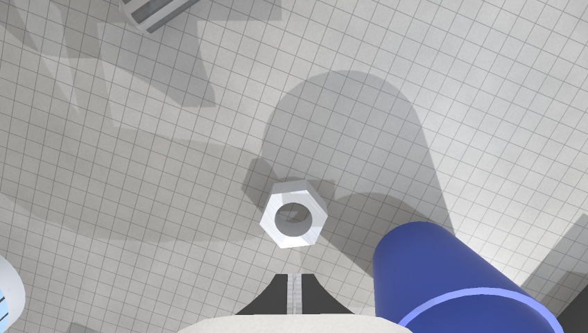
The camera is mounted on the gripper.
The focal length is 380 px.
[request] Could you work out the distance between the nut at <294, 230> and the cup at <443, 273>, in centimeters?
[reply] It comes to 8cm.
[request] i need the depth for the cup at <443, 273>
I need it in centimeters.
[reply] Its depth is about 16cm.
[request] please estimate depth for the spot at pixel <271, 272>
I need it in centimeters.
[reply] It's 23cm away.
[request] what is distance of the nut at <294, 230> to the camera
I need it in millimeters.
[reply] It's roughly 213mm from the lens.
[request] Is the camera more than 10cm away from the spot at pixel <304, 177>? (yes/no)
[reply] Yes.
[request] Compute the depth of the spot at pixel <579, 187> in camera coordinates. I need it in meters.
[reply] About 0.21m.
